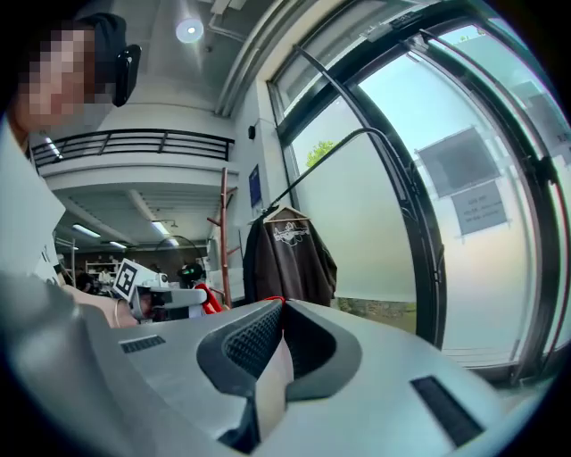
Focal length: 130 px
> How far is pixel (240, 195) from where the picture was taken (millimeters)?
2106mm
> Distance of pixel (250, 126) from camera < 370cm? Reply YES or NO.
YES
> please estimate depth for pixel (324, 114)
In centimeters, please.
110.4cm
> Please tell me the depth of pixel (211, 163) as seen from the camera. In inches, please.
77.9in
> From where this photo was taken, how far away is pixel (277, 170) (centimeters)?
142.6cm
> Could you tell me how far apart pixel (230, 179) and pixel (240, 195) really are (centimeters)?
43.1cm
